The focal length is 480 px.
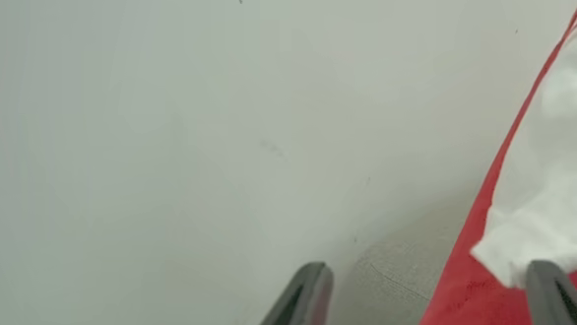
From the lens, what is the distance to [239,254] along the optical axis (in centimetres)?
63.6

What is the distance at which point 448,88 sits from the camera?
0.79 meters

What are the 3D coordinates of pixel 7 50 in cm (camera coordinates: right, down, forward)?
(-21.9, -8.6, 46.1)

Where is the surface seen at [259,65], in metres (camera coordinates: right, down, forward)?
(-0.029, -0.108, 0.592)

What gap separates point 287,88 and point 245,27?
0.09 m

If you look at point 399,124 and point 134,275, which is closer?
point 134,275

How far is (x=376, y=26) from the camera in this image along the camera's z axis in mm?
675

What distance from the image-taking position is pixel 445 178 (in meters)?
0.85

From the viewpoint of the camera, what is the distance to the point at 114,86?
1.680 ft

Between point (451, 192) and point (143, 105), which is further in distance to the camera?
point (451, 192)

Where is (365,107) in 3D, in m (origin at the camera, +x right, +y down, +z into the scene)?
(0.110, -0.079, 0.700)

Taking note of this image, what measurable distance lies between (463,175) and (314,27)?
1.436ft

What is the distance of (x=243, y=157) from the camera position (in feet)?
1.99

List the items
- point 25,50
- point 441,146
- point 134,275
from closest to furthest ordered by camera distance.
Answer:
point 25,50
point 134,275
point 441,146

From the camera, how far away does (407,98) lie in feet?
2.44

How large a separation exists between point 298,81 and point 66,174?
0.27m

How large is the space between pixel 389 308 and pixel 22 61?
406mm

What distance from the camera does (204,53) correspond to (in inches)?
21.83

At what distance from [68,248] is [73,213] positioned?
3.6cm

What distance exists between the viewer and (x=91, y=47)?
495 mm

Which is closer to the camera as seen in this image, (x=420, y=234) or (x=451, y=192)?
(x=420, y=234)

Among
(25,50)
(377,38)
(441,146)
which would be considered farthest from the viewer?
(441,146)

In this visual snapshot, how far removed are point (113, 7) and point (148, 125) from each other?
0.358 ft
